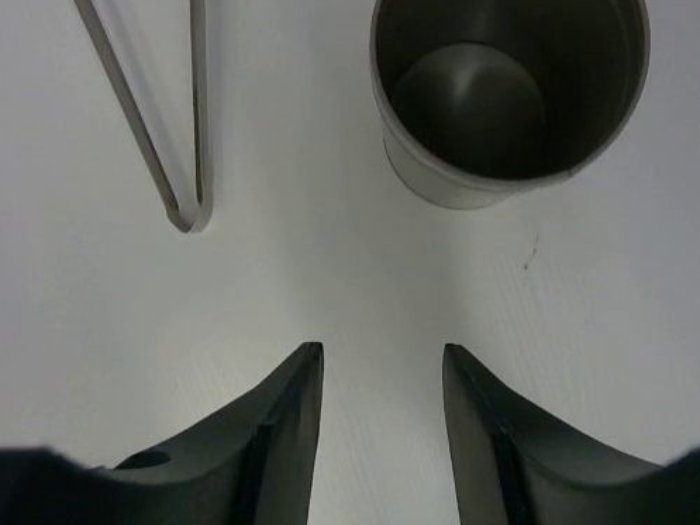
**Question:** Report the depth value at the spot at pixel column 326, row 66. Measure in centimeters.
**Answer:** About 36.1 cm.

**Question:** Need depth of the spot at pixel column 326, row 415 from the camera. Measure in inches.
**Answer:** About 14.6 in.

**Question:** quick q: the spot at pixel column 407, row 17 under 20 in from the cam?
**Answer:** Yes.

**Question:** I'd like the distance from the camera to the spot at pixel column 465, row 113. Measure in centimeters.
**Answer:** About 35.3 cm.

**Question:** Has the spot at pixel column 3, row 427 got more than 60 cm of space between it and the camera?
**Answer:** No.

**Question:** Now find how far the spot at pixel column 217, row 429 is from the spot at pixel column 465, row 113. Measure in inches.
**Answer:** About 12.0 in.

